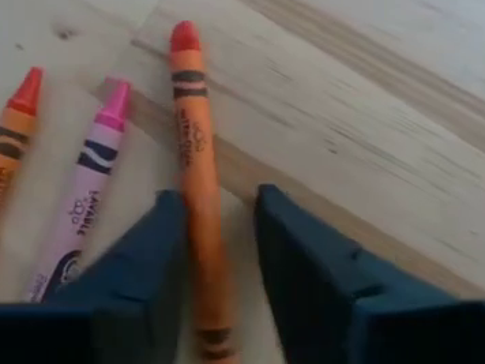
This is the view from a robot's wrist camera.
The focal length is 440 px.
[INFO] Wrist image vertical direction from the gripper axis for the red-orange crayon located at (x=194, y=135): up
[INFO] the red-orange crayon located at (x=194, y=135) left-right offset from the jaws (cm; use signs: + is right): -1
